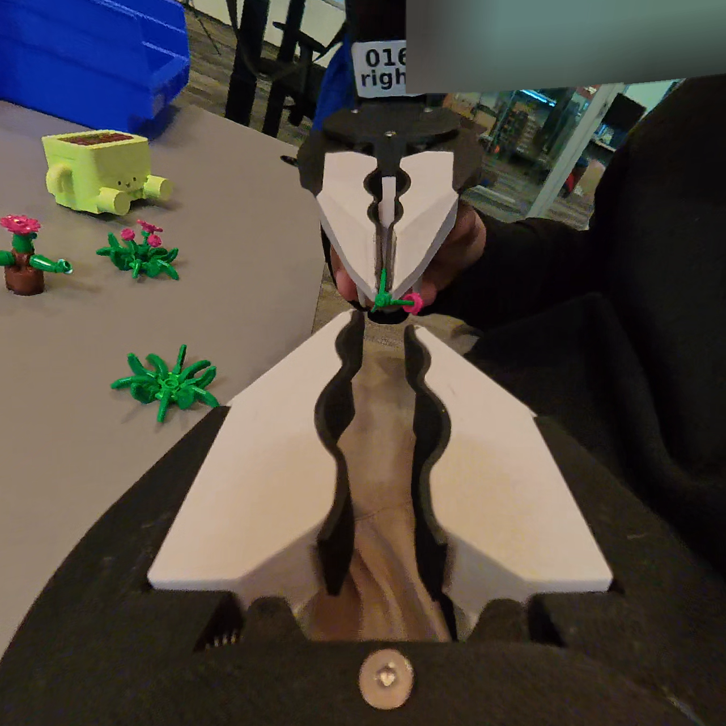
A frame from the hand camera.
In this photo, of the surface at (277, 330) and the surface at (209, 551), the one closer to the camera is the surface at (209, 551).
The actual distance between the surface at (277, 330) and the surface at (532, 241) is close to 185 mm.
Between the surface at (88, 9) and the surface at (26, 448), the lens is nearest to the surface at (26, 448).
The range from the camera to the surface at (608, 192) is 273 mm.
